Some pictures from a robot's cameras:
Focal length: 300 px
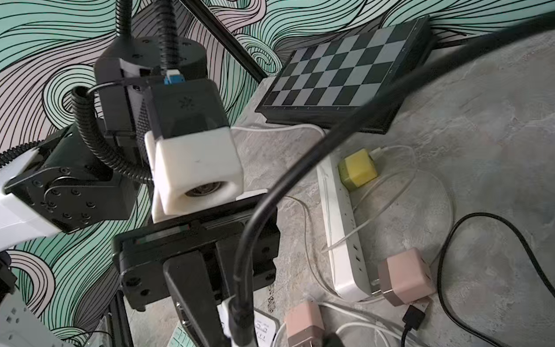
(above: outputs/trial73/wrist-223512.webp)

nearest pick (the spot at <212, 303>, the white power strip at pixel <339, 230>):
the spot at <212, 303>
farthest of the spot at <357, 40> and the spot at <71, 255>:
the spot at <71, 255>
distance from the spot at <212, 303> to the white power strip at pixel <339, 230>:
22 cm
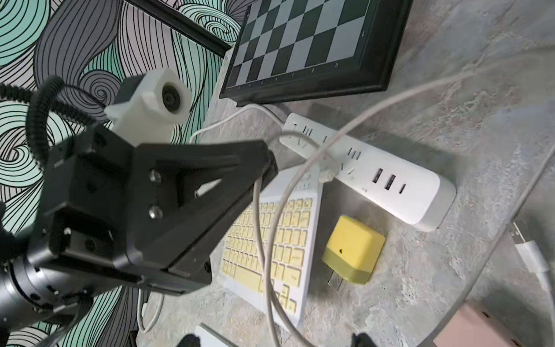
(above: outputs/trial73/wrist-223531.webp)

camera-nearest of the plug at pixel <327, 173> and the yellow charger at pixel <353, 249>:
the yellow charger
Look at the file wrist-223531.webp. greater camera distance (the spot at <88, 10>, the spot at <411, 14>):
the spot at <88, 10>
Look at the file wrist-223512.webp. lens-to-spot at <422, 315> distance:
28 cm
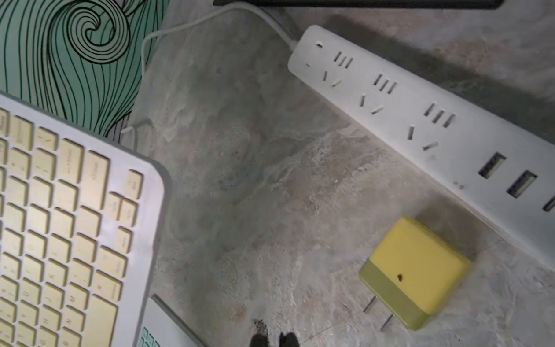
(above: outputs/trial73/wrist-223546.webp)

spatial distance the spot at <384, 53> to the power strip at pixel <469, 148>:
10 cm
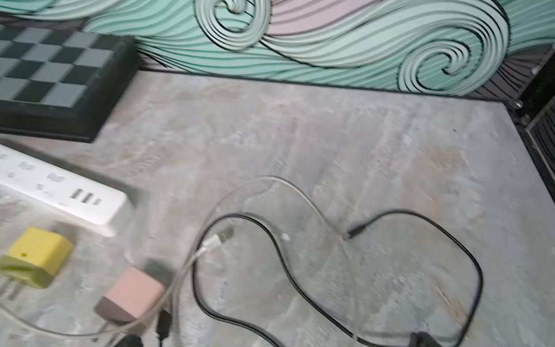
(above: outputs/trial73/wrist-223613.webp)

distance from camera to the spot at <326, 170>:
38 cm
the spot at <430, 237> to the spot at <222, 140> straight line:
27 cm
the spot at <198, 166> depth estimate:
37 cm
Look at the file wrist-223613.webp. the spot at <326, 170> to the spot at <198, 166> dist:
16 cm
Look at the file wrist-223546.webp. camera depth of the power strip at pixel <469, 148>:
15 cm
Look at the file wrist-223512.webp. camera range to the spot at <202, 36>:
84 cm
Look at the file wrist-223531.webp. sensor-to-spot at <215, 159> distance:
17 cm
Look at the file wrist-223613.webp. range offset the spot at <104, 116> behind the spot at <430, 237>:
8 cm
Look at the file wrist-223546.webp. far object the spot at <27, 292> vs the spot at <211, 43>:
the spot at <211, 43>
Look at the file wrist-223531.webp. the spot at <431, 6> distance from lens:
29 cm
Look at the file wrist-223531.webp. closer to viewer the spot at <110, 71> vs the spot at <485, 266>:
the spot at <485, 266>
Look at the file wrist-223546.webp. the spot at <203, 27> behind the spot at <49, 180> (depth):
26 cm
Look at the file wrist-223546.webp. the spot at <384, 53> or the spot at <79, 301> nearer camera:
the spot at <79, 301>
